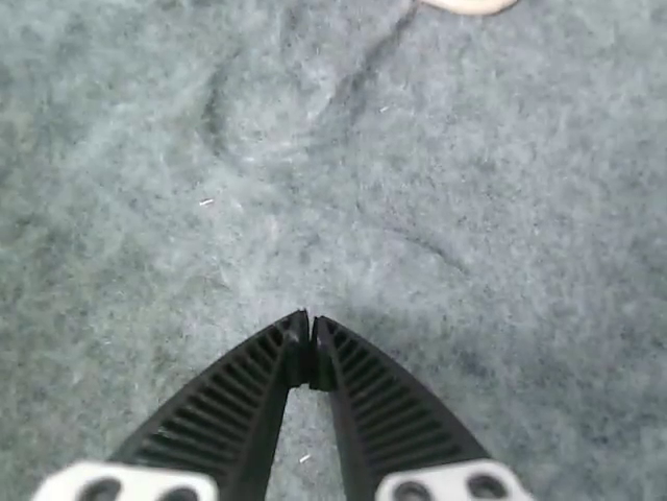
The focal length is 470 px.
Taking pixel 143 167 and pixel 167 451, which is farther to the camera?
pixel 143 167

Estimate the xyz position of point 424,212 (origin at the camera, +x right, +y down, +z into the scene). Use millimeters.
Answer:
(29, -10, 140)

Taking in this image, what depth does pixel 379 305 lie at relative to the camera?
0.137m

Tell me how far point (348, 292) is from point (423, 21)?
89 mm

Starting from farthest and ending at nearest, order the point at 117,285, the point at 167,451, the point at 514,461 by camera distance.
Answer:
the point at 117,285
the point at 514,461
the point at 167,451

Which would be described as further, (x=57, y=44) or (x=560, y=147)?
(x=57, y=44)

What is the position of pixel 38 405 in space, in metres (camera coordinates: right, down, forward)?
(-0.089, 0.049, 0.145)

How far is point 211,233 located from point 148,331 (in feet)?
0.115

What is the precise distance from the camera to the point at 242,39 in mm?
159

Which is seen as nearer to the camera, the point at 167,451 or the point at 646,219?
the point at 167,451

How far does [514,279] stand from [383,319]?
3.8 centimetres

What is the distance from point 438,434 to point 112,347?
105mm

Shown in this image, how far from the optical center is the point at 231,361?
0.105 m

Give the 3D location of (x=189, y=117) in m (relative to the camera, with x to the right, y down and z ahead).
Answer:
(-0.046, -0.042, 0.157)

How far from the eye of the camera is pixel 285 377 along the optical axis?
0.366 ft

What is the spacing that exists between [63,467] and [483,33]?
0.182m

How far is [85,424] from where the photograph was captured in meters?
0.142

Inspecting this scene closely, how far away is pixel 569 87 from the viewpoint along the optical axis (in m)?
0.141

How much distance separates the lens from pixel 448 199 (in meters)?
0.140

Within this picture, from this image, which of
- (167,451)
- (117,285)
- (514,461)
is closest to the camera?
(167,451)

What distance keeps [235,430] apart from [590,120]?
12.7 centimetres

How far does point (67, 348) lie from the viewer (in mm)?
147

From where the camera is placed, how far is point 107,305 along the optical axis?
0.148m
